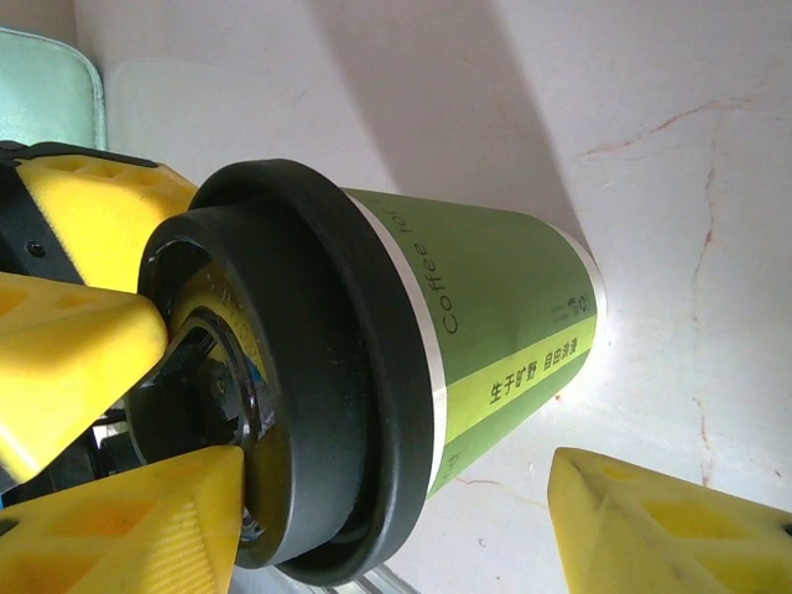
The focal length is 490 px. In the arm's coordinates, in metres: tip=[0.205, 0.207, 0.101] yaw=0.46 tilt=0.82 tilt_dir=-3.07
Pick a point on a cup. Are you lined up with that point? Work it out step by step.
Cup: pixel (495, 297)
Spot straight below the gripper: (400, 470)
Offset right in the picture ≈ 0.006 m
Offset up in the picture ≈ 0.033 m
Picture right, in the arm's axes = (cos(yaw), sin(yaw)) = (cos(0.46), sin(0.46)) = (0.896, 0.444)
Picture up, in the arm's axes = (-sin(yaw), cos(yaw)) = (-0.444, 0.896)
Move = offset right · picture right + offset up · picture up = 0.006 · (0.896, 0.444) + 0.033 · (-0.444, 0.896) = (-0.009, 0.032) m
Goal = tip + move = (0.205, 0.207) + (-0.009, 0.032) = (0.196, 0.239) m
Distance to move = √((-0.009)² + 0.032²) = 0.033 m
Lined up (within 0.02 m)? 0.033 ≥ 0.02, so no
